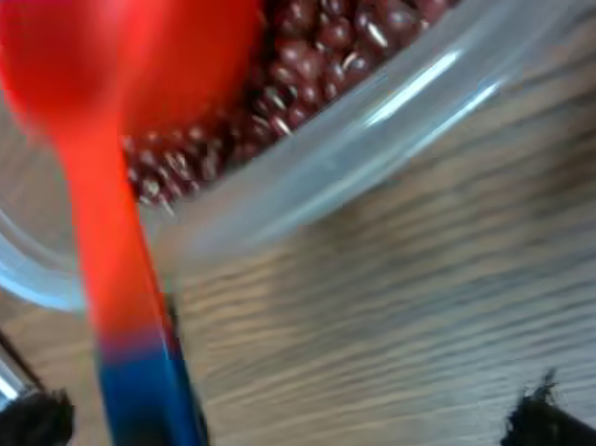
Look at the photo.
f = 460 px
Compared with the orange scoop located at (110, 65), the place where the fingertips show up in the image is lower.
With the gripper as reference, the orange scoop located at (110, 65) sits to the left.
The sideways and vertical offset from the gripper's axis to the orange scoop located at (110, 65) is 1.3 inches left and 2.7 inches up.
